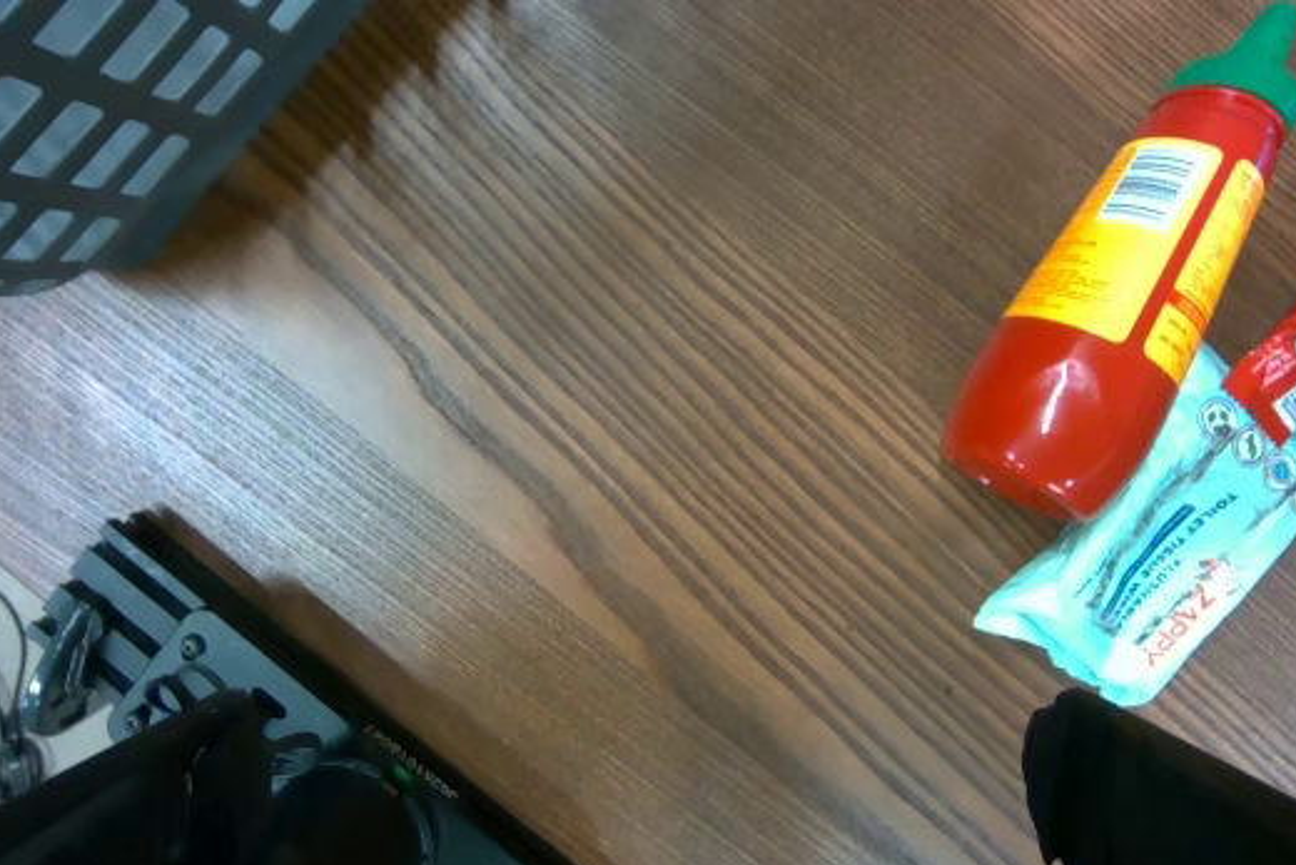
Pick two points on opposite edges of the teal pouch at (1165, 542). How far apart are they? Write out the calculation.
Actual size: about 10.4 cm
Edges: (1060, 666), (1260, 430)
Size in the image = sqrt((1260 - 1060)^2 + (666 - 430)^2) = 309 px
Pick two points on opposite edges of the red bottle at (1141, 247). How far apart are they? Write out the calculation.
Actual size: about 4.9 cm
Edges: (1078, 212), (1220, 291)
Size in the image = sqrt((1220 - 1078)^2 + (291 - 212)^2) = 162 px
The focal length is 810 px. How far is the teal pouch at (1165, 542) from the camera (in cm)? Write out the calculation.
Distance from the camera = focal length * actual size / size in the image = 810 * 10.4 / 309 = 27.3 cm
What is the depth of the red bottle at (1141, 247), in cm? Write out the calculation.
Distance from the camera = focal length * actual size / size in the image = 810 * 4.9 / 162 = 24.5 cm
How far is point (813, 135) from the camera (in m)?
0.299
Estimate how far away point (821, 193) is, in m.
0.301
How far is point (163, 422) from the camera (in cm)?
32.6
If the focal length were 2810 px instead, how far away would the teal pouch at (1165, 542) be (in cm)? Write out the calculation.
Distance from the camera = focal length * actual size / size in the image = 2810 * 10.4 / 309 = 94.6 cm
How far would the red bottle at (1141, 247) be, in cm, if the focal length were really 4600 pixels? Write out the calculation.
Distance from the camera = focal length * actual size / size in the image = 4600 * 4.9 / 162 = 139.1 cm
